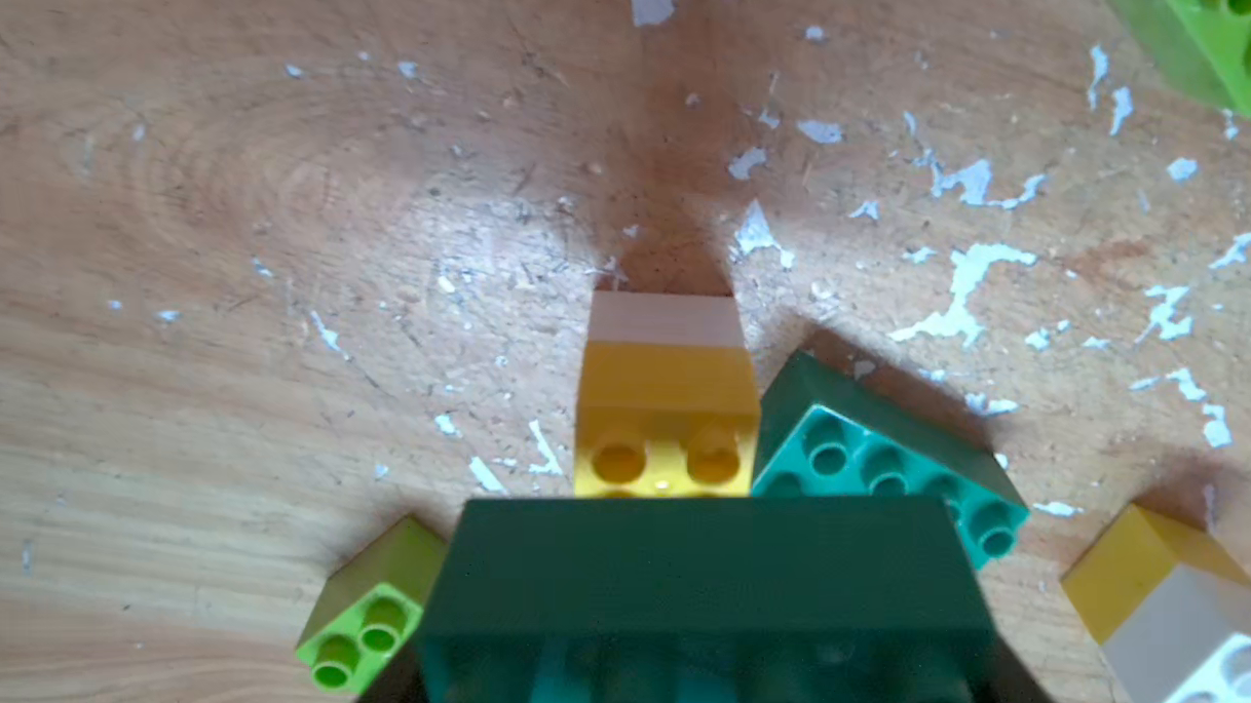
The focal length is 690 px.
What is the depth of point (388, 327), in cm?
15.1
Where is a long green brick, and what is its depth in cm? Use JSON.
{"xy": [677, 657], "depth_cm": 7.2}
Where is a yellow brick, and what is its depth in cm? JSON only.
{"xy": [1149, 542], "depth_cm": 18.1}
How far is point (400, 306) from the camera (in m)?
0.149
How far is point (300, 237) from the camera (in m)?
0.141
